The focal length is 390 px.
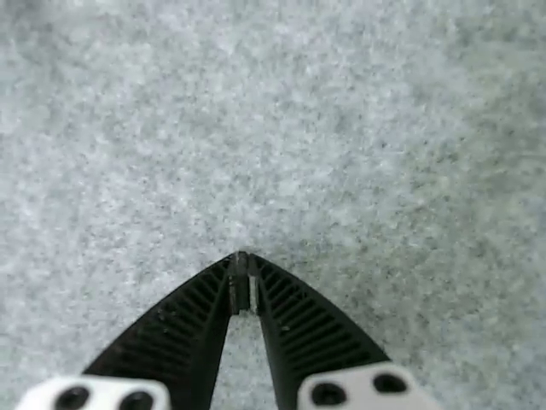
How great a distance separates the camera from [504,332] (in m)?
0.121

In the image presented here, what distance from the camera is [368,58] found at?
0.356 ft

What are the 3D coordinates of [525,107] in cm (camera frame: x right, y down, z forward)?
(7.3, -2.6, 10.8)

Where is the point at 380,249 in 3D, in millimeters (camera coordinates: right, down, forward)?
(36, 15, 118)

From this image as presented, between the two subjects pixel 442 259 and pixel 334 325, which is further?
pixel 442 259

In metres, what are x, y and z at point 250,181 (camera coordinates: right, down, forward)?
(-0.004, -0.006, 0.117)

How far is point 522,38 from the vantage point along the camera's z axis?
0.106 meters

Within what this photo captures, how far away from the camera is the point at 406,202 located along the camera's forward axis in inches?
4.52

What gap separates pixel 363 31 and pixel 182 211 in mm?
74

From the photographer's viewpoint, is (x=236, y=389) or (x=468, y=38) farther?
(x=236, y=389)

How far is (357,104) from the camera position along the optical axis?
0.110 meters

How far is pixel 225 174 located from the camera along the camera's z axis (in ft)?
0.385

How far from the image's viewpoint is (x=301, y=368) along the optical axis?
82mm

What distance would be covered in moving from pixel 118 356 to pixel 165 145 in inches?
2.36

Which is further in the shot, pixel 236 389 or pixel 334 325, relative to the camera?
pixel 236 389

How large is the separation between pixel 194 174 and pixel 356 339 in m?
0.065

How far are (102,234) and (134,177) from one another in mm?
22

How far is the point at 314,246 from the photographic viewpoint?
0.119m

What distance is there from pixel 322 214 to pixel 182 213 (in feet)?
0.141

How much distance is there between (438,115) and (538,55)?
3.1 centimetres

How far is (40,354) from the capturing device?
133mm
